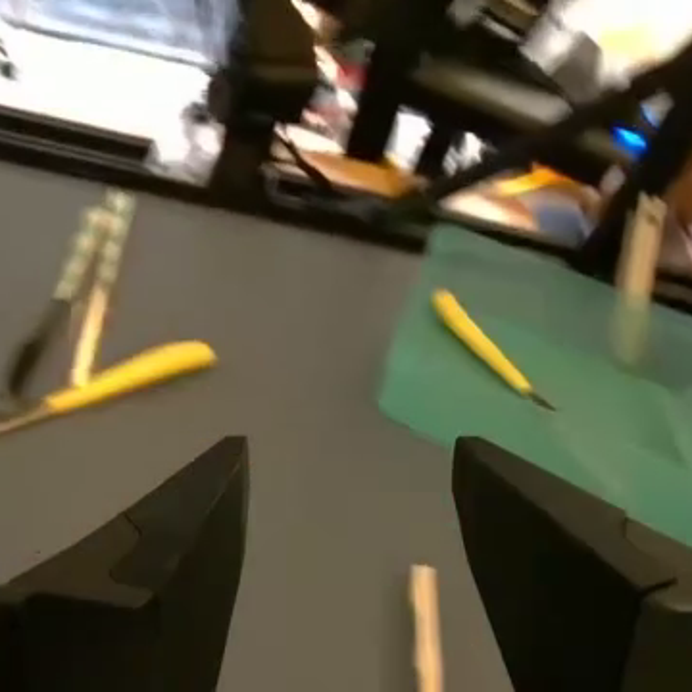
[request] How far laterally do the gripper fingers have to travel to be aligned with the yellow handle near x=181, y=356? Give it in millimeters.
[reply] 84 mm to the left
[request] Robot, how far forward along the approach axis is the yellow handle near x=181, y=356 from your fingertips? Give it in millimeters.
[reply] approx. 291 mm
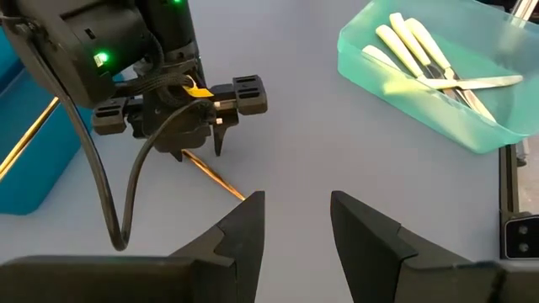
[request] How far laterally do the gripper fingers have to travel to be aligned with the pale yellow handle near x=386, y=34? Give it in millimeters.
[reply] 176 mm to the right
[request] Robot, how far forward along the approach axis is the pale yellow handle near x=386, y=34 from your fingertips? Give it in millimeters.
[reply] approx. 388 mm
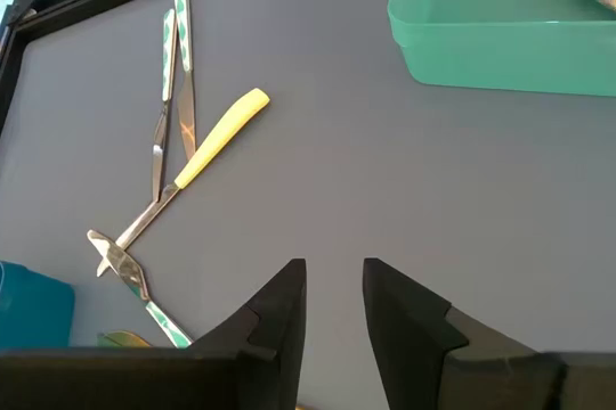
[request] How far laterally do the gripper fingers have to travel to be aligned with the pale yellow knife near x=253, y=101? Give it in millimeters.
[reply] 49 mm to the left
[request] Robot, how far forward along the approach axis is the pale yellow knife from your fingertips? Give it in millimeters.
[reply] approx. 230 mm
